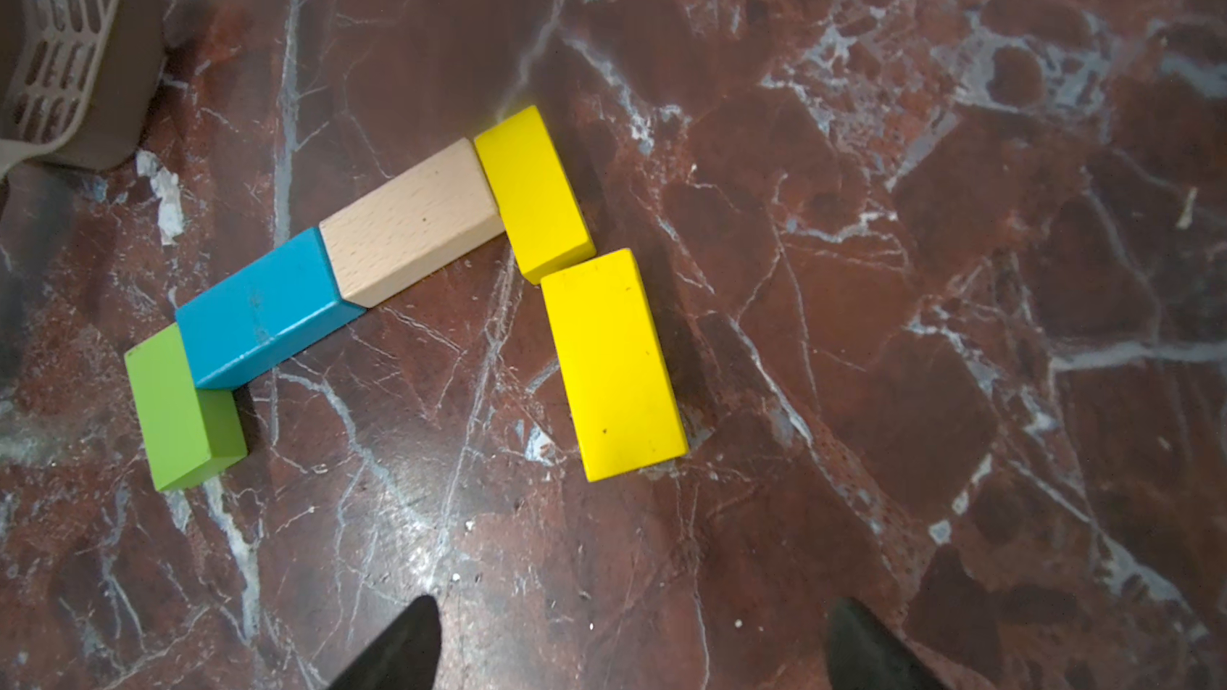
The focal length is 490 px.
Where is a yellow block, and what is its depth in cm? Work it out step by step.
Pixel: (625, 414)
Opposite edges: (582, 263), (639, 467)
Size in pixels = √((639 - 582)² + (467 - 263)²) = 212 px
Real size ≈ 5.9 cm
Depth = focal length · real size / size in pixels = 490 · 5.9 / 212 = 13.6 cm
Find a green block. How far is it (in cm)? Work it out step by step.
Pixel: (190, 423)
Opposite edges: (166, 328), (203, 480)
Size in pixels = √((203 - 166)² + (480 - 328)²) = 156 px
Real size ≈ 5.2 cm
Depth = focal length · real size / size in pixels = 490 · 5.2 / 156 = 16.3 cm
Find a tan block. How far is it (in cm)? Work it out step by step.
Pixel: (427, 215)
Opposite edges: (333, 270), (487, 182)
Size in pixels = √((487 - 333)² + (270 - 182)²) = 177 px
Real size ≈ 5.9 cm
Depth = focal length · real size / size in pixels = 490 · 5.9 / 177 = 16.3 cm
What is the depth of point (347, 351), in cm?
17.6
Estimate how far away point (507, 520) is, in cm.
15.8
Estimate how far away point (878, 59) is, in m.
0.162
